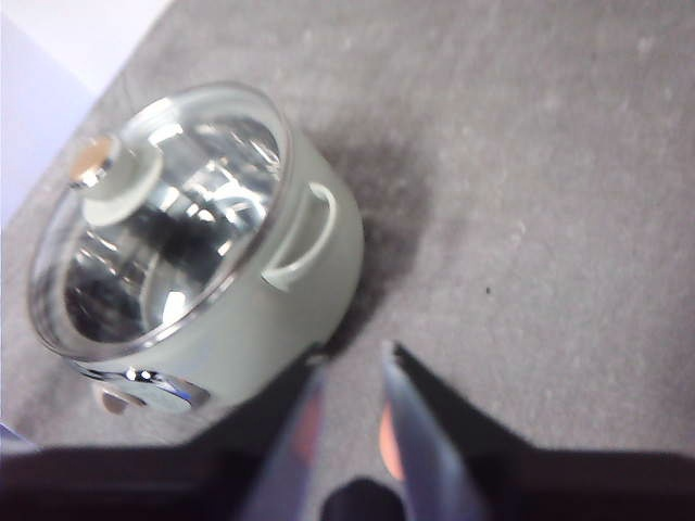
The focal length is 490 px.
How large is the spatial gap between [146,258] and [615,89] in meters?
0.423

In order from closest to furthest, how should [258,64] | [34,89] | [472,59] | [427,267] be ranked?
[427,267] < [472,59] < [258,64] < [34,89]

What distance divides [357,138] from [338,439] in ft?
0.977

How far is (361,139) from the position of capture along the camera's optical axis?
0.506 metres

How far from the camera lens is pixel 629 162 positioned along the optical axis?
0.362m

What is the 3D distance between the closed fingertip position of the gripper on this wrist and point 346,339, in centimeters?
26.8

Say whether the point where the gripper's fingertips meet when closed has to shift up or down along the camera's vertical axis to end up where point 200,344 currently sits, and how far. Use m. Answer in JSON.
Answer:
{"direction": "down", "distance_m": 0.028}

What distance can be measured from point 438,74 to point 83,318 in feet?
1.296

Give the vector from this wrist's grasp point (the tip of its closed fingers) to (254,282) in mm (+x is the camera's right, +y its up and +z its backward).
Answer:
(-63, 11, -170)

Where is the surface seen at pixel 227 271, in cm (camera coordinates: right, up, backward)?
(-7.8, -0.8, -29.8)

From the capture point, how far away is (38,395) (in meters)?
0.536

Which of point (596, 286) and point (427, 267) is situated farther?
point (427, 267)

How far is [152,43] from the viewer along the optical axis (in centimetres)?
88.1

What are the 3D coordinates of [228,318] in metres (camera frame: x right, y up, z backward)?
(-0.080, -0.038, -0.308)

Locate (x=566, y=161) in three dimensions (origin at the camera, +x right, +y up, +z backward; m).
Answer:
(0.165, 0.077, -0.386)

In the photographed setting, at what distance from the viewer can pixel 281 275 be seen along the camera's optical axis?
29.9cm

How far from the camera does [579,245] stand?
349 millimetres

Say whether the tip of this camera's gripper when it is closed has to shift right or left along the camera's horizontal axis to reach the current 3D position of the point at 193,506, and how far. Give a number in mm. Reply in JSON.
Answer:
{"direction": "left", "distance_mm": 17}

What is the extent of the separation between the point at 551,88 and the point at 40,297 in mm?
451

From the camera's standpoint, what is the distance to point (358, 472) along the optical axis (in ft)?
1.121

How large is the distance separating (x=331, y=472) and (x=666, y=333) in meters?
0.238

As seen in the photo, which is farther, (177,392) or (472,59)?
(472,59)

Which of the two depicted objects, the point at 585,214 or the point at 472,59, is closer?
the point at 585,214

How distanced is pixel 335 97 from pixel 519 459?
54.5 cm

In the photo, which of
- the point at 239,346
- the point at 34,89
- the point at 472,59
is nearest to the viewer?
the point at 239,346

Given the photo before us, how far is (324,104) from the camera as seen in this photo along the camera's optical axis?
562 millimetres

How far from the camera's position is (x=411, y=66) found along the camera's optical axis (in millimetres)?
526
